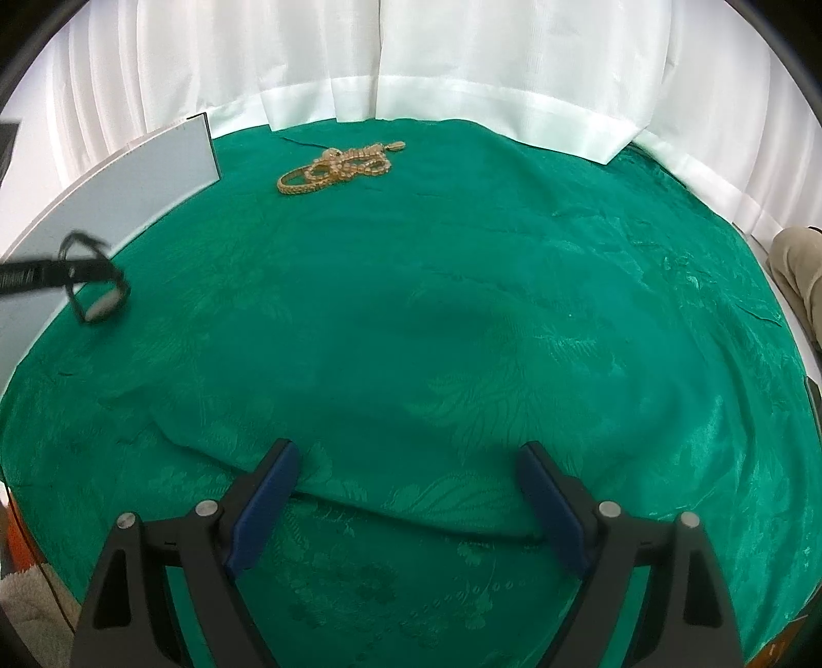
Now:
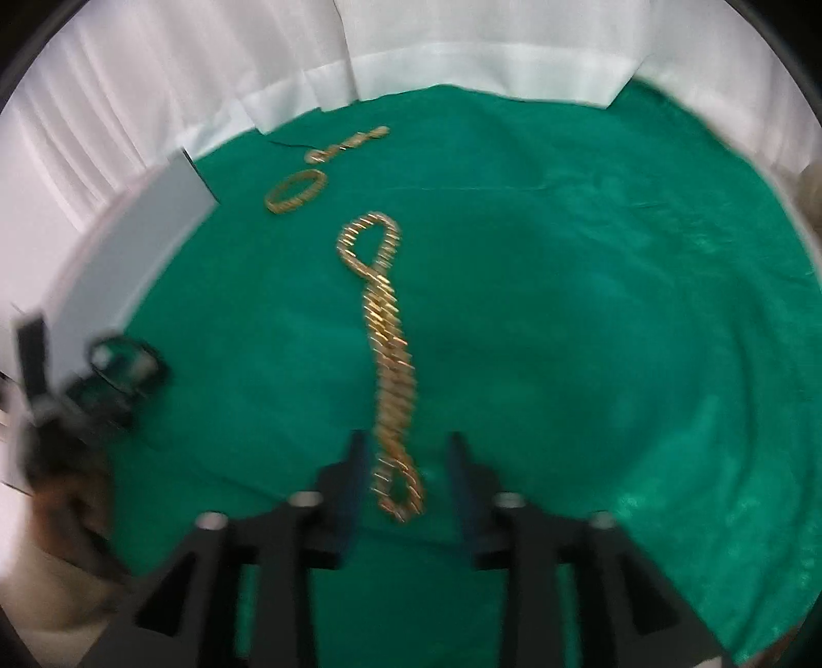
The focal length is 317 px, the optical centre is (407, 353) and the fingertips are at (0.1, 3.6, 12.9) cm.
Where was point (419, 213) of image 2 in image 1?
[433, 215]
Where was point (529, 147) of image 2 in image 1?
[542, 180]
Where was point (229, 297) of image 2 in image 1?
[221, 258]
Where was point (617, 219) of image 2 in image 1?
[623, 249]
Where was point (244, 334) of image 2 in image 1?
[233, 291]
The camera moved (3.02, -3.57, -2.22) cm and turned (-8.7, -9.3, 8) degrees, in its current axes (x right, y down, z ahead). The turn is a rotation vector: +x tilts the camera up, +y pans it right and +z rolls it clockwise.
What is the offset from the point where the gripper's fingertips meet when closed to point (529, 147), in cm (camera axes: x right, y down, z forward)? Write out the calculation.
In image 1: (542, 180)
Lens distortion: significant, but it mostly cancels in the depth
Without the rotation = (542, 180) rotated by (8.7, 9.3, -8) degrees = (593, 66)
Parallax in y = 66 − 147 = -81 px
Pixels from centre = 66 − 353 = -287 px
Depth = (focal length × move down − pixels from centre × move ahead) ÷ parallax = (317 × (-3.57) − (-287) × (-2.22)) ÷ (-81) = (-1131.69 − 637.14) ÷ (-81) = -1768.83 ÷ (-81) = 21.8 cm
Right of the camera ≈ 10.7 cm
Down from the camera ≈ -17.9 cm
Offset = (right, down, depth) − fingertips = (10.7, -17.9, 21.8) − (0.1, 3.6, 12.9) = (10.6, -21.5, 8.9) cm
Is that point where the fingertips would close? no
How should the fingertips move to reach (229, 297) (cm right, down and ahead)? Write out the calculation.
In image 1: (221, 258)
Lens distortion: significant, but it mostly cancels in the depth
Without the rotation = (221, 258) rotated by (8.7, 9.3, -8) degrees = (263, 236)
Parallax in y = 236 − 297 = -61 px
Pixels from centre = 236 − 353 = -117 px
Depth = (focal length × move down − pixels from centre × move ahead) ÷ parallax = (317 × (-3.57) − (-117) × (-2.22)) ÷ (-61) = (-1131.69 − 259.74) ÷ (-61) = -1391.43 ÷ (-61) = 22.8 cm
Right of the camera ≈ -14.6 cm
Down from the camera ≈ -4.5 cm
Offset = (right, down, depth) − fingertips = (-14.6, -4.5, 22.8) − (0.1, 3.6, 12.9) = (-14.7, -8.1, 9.9) cm
Is that point where the fingertips would close? no
